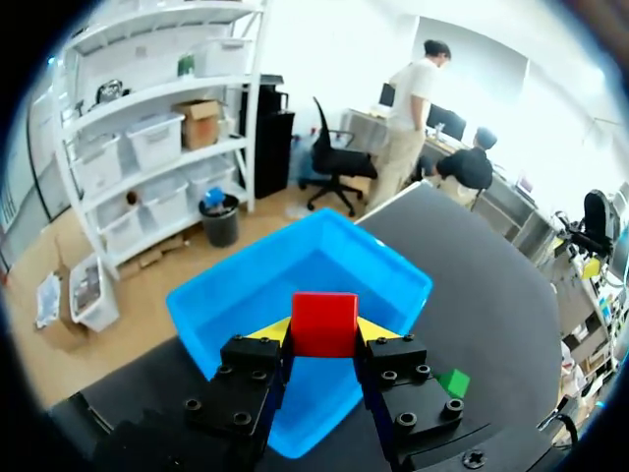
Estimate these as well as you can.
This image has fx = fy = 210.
Prompt: For this image, determine the depth of the red cube at 323,323. (in mm) No need to be exact.
Response: around 99 millimetres

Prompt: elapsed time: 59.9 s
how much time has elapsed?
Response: 59.9 s

Prompt: Find the distance between pixel 475,282 and the camera. (in mm) No need to be exact.
Response: around 332 millimetres

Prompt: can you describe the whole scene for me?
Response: a black gripper is holding a red block above a bright blue plastic tray on a dark table, with a small green block lying off to the right. behind it is a bright room with white shelves full of bins and boxes, a black office chair and a bin on the floor. two people are over by the desks, one standing and one sitting.

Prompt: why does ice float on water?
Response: ice is less dense than liquid water because water expands as it freezes.

Prompt: What's the camera depth reading for pixel 357,89 in mm? No need to be exact.
Response: around 2046 millimetres

Prompt: How far from the camera would you say pixel 289,146 is in mm? No need to be exact.
Response: around 1507 millimetres

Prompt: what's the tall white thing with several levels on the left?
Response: a shelving unit

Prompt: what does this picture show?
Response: a wide-angle view of a robot gripper working over a table in a busy lab or office, with people in the background.

